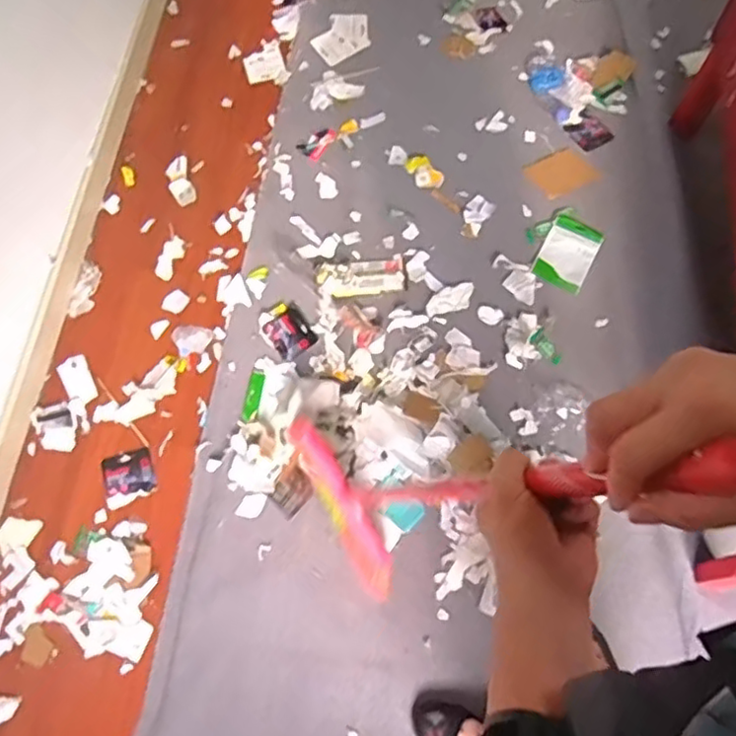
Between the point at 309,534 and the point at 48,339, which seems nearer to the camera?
the point at 309,534

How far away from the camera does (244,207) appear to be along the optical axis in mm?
1624

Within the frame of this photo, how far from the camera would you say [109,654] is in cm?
122.6

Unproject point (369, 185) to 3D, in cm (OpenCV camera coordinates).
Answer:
(0.4, -46.0, 164.8)

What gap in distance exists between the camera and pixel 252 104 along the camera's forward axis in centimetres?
176.4

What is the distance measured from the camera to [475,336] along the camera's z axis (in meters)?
1.488

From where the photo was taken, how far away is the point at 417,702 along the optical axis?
119.8 cm

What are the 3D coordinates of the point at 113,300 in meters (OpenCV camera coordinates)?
(-0.590, -0.157, 1.515)

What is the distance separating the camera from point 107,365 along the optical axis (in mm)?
1447

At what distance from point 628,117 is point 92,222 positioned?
142.2 centimetres

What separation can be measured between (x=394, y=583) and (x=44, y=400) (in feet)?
2.765

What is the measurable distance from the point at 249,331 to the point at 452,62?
0.995 m

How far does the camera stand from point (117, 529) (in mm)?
1316

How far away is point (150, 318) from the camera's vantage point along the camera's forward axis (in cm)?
149.2

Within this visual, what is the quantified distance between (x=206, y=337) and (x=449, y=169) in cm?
75.0

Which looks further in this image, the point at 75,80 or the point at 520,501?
the point at 75,80

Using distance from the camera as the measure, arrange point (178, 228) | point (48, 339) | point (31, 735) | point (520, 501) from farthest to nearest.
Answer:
point (178, 228)
point (48, 339)
point (31, 735)
point (520, 501)

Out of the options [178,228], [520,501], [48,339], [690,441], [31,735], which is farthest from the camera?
[178,228]

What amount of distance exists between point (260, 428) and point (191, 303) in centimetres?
36.6

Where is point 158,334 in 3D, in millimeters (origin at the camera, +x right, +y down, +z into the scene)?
(-474, -75, 1476)

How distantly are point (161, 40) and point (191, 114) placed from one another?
0.926ft

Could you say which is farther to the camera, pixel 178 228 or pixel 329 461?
pixel 178 228

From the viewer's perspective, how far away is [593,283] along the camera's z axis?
5.087 feet
